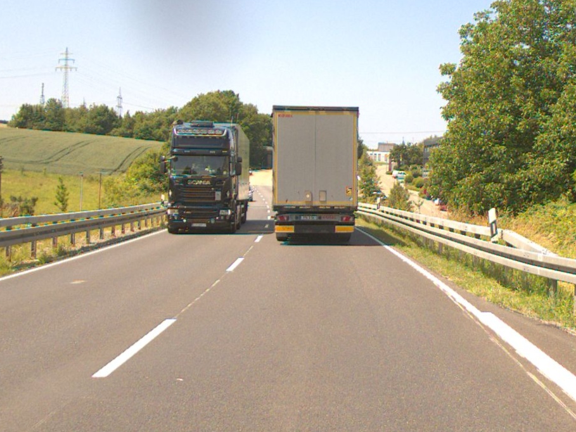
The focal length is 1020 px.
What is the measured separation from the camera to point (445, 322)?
12845mm

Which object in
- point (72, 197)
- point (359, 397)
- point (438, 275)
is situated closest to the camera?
point (359, 397)

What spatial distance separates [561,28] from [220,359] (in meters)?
42.5

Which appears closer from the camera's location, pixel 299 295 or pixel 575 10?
pixel 299 295

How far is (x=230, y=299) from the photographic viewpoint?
15588 mm

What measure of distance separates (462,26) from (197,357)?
133ft

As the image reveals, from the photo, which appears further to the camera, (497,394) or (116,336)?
(116,336)

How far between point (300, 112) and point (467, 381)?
21675mm

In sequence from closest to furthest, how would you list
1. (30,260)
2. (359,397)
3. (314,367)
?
(359,397) → (314,367) → (30,260)

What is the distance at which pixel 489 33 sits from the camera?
1889 inches

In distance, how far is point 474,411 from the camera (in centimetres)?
760

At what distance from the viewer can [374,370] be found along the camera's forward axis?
30.6ft

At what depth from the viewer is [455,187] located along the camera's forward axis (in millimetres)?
47660

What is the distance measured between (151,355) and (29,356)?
1145mm

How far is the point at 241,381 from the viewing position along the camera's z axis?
880 cm

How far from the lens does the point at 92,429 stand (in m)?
7.06

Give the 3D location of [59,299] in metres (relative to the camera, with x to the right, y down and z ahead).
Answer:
(-3.45, 1.20, 15.81)

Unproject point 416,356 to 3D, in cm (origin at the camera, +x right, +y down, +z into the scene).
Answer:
(127, 133, 1008)

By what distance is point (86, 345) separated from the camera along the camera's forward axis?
10878 millimetres

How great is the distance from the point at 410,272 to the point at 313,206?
9.66 m

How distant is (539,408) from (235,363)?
3.22 metres

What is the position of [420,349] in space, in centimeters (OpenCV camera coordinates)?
(136, 131, 1044)

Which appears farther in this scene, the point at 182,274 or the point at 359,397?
the point at 182,274
